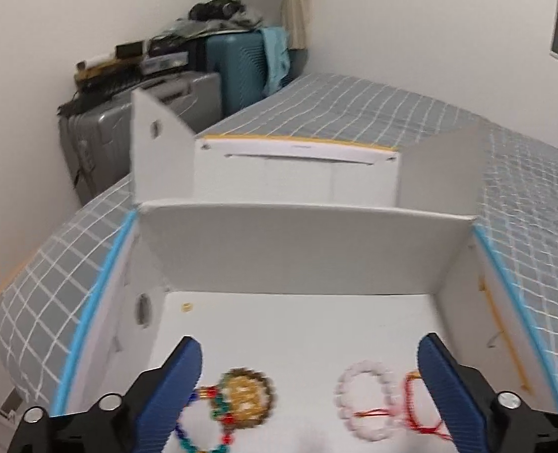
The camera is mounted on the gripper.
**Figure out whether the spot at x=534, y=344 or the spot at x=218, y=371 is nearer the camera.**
spot at x=534, y=344

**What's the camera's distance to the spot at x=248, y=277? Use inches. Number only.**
12.5

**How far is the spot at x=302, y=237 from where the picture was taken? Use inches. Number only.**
11.1

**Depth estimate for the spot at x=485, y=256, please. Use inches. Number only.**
9.4

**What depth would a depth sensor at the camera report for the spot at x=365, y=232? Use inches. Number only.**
11.0

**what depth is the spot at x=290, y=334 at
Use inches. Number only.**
11.6

